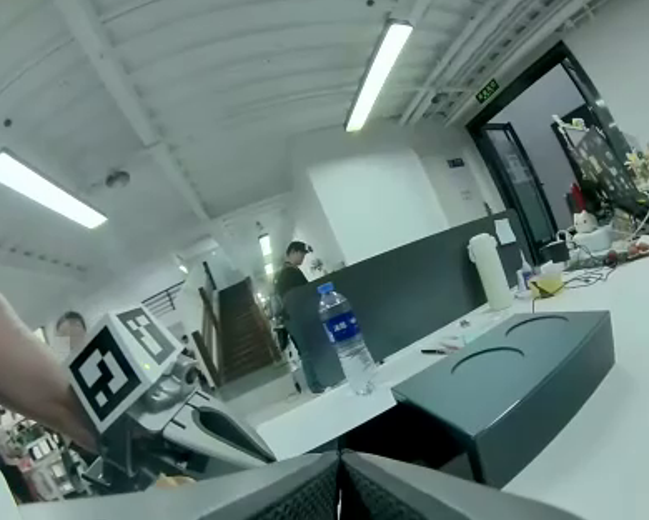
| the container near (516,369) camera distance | 18 cm |
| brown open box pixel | no brown open box in view |
